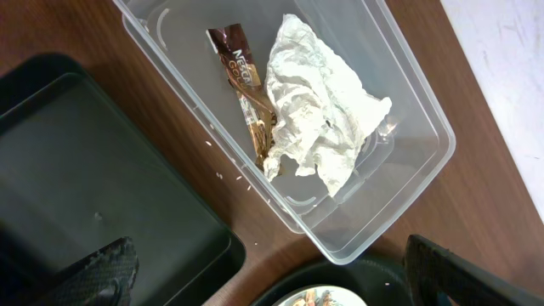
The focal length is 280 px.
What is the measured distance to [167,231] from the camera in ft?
0.999

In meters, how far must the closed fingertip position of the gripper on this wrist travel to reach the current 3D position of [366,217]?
0.223

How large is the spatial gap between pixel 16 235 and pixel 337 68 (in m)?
0.374

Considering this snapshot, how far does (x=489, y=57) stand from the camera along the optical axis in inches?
15.65

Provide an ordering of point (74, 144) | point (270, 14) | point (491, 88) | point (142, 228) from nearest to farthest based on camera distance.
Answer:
point (74, 144), point (142, 228), point (270, 14), point (491, 88)

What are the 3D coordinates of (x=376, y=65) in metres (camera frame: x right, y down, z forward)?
(0.118, -0.100, 0.312)

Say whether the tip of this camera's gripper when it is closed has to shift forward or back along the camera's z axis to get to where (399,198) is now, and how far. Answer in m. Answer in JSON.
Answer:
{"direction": "forward", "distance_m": 0.187}

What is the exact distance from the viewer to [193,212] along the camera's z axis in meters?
0.312

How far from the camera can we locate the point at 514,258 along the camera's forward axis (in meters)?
0.502

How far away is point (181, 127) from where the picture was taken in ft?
0.988

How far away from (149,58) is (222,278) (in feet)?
0.807

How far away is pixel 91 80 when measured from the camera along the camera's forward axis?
0.849 feet

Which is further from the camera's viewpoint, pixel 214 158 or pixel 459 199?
pixel 459 199

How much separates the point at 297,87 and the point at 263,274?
0.233 m

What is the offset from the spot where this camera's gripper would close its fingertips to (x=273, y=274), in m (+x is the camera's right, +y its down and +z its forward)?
(0.001, 0.120, 0.256)

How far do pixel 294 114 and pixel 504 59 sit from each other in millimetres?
324

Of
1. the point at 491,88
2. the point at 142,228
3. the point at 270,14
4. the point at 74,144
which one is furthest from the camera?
the point at 491,88

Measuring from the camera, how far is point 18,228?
26.0 centimetres

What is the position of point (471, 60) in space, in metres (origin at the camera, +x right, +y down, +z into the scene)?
(0.307, -0.144, 0.422)

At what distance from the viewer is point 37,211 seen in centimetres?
26.3

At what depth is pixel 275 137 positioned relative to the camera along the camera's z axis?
0.289m

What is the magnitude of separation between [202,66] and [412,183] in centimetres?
25.6

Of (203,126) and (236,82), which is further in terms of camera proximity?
(203,126)

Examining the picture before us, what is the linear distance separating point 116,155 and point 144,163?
0.028 m

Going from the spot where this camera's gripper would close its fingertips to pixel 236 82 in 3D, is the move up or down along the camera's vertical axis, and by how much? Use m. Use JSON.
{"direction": "up", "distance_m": 0.108}

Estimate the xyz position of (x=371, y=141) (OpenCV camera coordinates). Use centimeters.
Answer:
(13.4, -1.7, 37.7)

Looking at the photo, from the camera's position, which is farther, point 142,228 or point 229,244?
point 229,244
